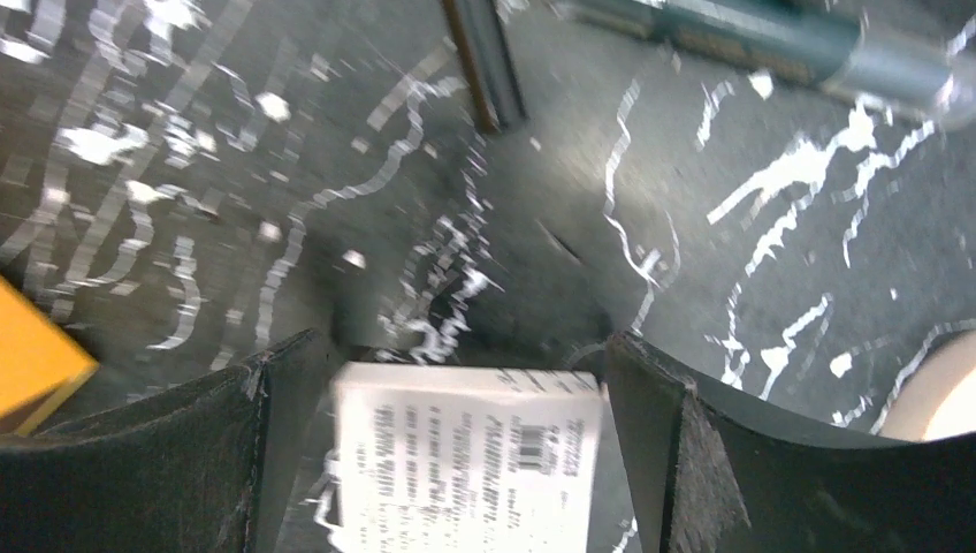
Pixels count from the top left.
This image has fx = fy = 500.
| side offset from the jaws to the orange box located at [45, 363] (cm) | 12.1 to the left |
